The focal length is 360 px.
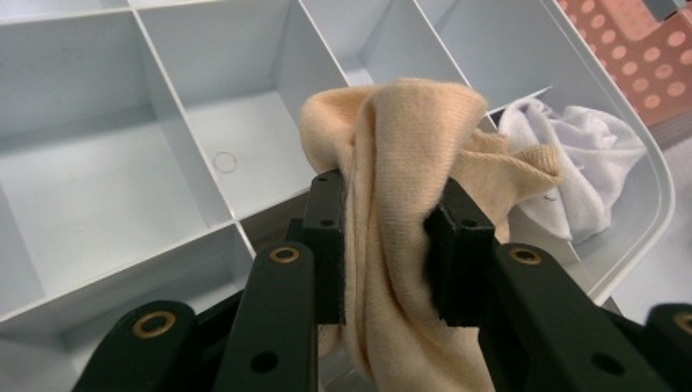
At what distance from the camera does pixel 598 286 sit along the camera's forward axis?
125 mm

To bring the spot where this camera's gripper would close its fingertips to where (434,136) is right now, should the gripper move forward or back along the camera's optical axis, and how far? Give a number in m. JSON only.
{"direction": "back", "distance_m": 0.030}

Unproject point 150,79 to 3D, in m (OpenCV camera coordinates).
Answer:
(-0.075, -0.045, 0.136)

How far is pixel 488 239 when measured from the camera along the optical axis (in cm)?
7.4

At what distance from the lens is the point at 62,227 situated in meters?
0.14

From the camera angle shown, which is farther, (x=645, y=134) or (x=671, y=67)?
(x=671, y=67)

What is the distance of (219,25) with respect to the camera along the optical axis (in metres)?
0.14

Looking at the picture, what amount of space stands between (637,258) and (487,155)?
2.69 inches

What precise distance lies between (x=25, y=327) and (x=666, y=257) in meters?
0.38

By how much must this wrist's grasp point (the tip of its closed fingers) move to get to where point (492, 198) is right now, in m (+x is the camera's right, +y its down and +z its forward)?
(0.050, -0.001, 0.033)

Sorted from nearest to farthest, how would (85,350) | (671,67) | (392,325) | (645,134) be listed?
1. (392,325)
2. (85,350)
3. (645,134)
4. (671,67)

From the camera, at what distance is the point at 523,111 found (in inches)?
6.88

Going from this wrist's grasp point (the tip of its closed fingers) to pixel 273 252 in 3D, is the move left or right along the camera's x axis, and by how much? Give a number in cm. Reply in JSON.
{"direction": "left", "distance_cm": 2.5}

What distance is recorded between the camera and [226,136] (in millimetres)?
171

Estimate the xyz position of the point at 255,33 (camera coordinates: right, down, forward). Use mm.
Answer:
(-40, -72, 155)

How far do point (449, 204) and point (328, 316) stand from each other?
0.04m

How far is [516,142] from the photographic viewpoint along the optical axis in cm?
15.5

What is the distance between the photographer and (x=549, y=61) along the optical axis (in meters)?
0.19

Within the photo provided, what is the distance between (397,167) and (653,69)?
289mm

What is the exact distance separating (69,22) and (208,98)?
0.07m

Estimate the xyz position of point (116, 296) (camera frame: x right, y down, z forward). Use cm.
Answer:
(-7.5, 3.3, 11.5)

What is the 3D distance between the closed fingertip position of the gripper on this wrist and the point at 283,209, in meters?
0.03

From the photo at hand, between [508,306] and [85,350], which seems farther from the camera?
[85,350]

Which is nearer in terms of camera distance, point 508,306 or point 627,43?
point 508,306

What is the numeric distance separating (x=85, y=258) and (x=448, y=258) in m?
0.14

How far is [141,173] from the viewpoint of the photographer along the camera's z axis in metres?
0.15

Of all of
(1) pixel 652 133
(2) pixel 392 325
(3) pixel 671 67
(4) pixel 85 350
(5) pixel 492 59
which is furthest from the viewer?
(1) pixel 652 133
